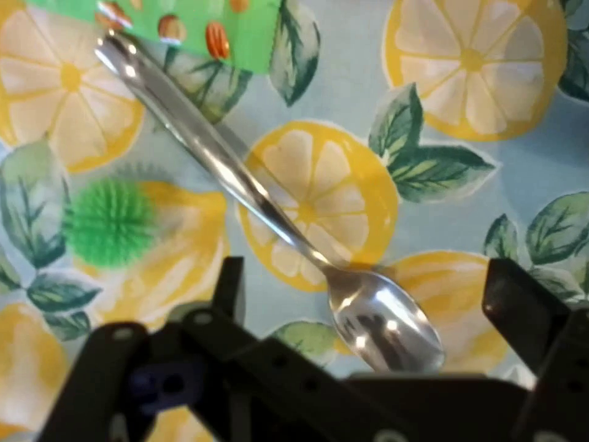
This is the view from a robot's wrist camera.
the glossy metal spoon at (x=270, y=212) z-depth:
21 cm
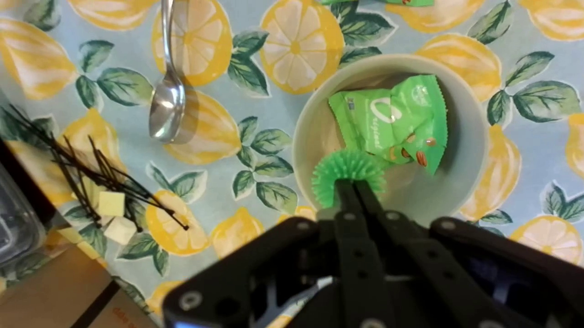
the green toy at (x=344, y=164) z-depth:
17 cm
